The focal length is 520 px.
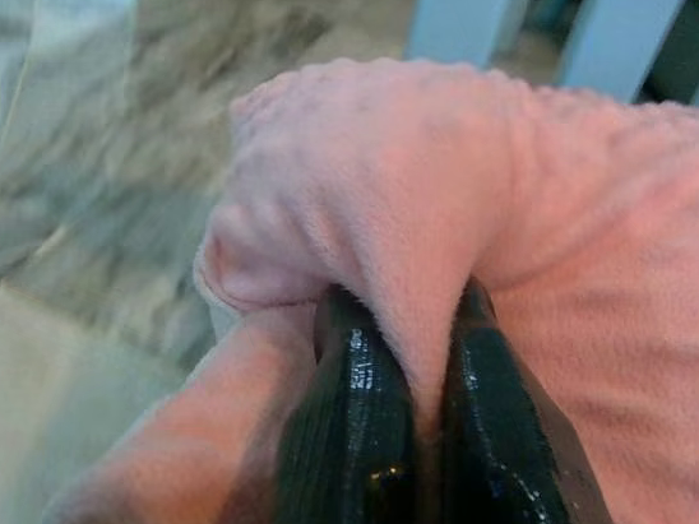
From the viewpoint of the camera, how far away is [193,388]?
0.091 metres

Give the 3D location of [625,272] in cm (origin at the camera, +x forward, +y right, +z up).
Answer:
(10.0, 5.5, -0.2)

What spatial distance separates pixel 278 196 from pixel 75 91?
84.3 cm

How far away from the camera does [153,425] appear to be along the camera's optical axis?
0.261ft

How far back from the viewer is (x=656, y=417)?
0.082 meters

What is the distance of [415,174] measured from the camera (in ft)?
0.248

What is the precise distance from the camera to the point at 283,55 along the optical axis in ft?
3.143

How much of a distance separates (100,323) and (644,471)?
55.4 centimetres

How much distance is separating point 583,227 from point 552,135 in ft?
0.091

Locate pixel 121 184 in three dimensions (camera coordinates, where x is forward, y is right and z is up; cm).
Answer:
(67.7, -29.3, 10.0)

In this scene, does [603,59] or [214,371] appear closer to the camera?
[214,371]

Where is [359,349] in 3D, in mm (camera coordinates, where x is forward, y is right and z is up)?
(66, 1, -11)

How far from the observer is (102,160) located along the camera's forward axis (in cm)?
70.4

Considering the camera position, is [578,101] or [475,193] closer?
[475,193]

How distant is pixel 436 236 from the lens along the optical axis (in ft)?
0.231

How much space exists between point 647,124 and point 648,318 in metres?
0.069

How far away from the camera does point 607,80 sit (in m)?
0.279

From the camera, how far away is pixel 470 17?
264 mm

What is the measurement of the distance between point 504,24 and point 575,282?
215mm

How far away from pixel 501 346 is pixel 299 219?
3.9 centimetres

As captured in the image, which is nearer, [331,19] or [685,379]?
[685,379]

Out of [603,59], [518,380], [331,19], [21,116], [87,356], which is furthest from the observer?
[331,19]

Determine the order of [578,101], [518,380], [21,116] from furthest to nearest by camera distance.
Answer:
1. [21,116]
2. [578,101]
3. [518,380]
